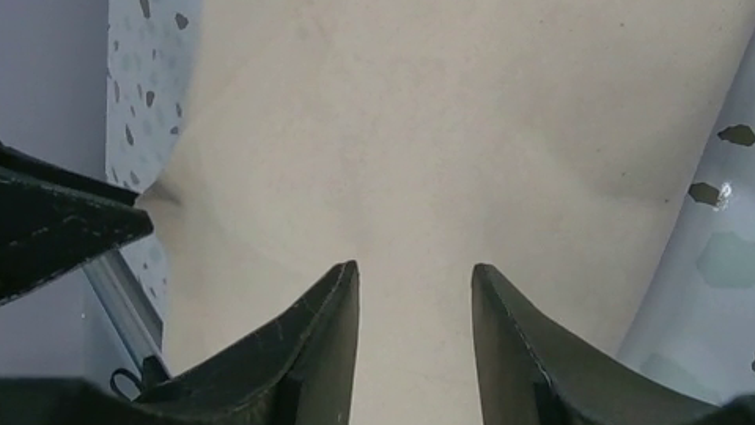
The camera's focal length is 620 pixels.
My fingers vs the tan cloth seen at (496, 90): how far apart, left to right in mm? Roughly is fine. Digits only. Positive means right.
28
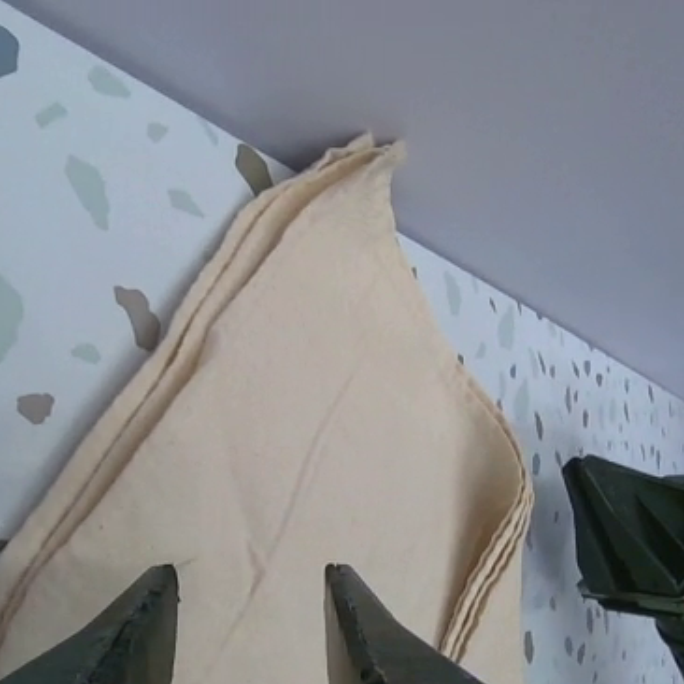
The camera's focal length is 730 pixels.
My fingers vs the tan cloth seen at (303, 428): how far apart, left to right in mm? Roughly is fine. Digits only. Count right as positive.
13
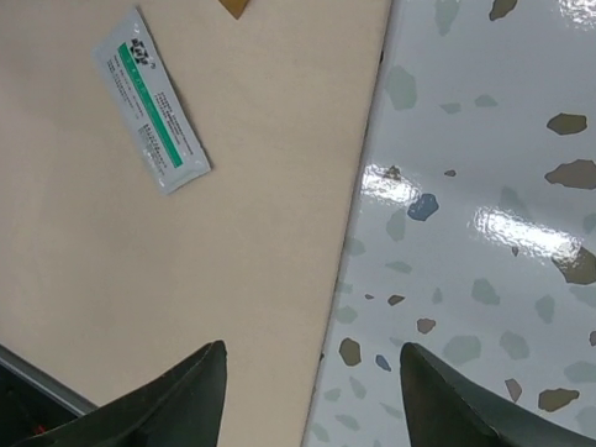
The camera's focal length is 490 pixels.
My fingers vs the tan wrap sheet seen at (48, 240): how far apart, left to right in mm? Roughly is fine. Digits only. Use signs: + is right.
-213
